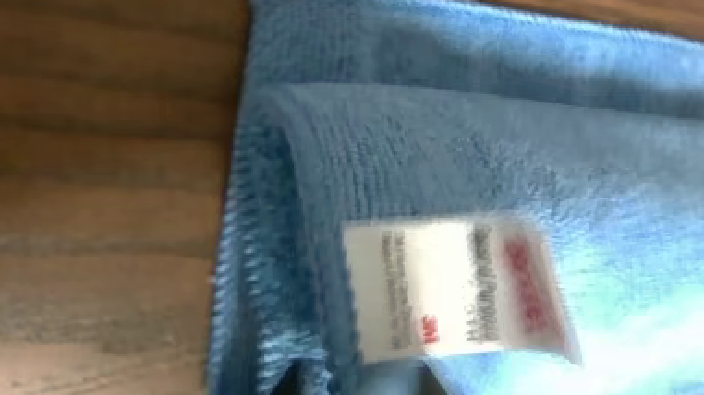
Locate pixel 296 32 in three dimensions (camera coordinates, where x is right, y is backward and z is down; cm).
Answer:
(-1.3, -13.9, -3.9)

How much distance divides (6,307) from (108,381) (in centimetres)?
2.8

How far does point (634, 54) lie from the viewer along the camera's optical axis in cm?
20.5

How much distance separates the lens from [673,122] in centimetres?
19.4

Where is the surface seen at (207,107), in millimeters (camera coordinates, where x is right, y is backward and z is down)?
(-32, -133, -20)

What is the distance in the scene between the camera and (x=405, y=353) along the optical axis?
9.4 cm

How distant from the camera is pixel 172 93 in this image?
12.8cm

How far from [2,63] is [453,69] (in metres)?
0.109

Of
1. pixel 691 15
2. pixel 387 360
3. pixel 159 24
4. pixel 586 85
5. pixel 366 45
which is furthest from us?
pixel 691 15

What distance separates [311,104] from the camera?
0.397 ft

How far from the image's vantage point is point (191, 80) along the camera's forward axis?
0.130 metres

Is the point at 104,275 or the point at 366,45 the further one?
the point at 366,45

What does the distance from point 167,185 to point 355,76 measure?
0.053 meters

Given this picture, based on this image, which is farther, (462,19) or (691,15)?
(691,15)

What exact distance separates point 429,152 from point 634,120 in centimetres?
9.4

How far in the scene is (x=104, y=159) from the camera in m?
0.124

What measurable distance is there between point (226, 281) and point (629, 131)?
122 mm

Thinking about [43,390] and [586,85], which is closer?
[43,390]

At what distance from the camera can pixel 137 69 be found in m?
0.123

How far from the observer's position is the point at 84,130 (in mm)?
120

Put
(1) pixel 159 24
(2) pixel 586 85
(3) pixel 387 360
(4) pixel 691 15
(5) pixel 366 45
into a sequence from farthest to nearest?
(4) pixel 691 15 → (2) pixel 586 85 → (5) pixel 366 45 → (1) pixel 159 24 → (3) pixel 387 360

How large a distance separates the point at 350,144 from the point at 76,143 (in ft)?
0.181

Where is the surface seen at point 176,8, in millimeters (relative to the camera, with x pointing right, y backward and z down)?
(-37, -125, -40)
